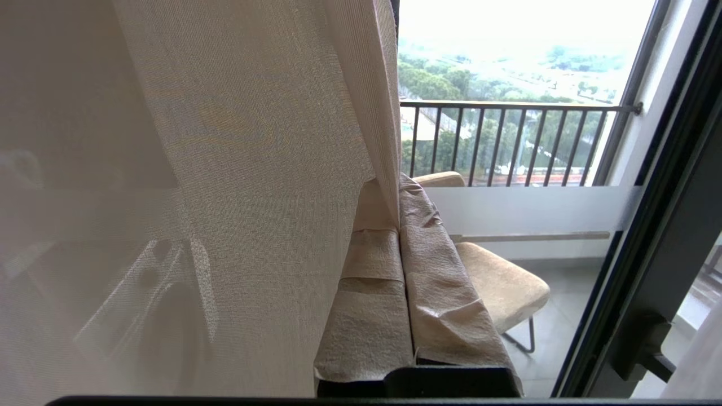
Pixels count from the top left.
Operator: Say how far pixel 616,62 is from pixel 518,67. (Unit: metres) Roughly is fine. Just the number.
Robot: 0.5
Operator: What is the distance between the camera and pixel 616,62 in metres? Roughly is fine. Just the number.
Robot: 1.8
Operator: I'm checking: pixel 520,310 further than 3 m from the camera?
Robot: no
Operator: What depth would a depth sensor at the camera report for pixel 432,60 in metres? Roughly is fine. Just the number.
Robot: 1.9
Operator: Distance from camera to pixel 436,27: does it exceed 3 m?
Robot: no
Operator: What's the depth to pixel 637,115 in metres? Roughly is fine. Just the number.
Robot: 1.8
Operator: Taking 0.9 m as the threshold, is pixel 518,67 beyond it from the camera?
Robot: yes
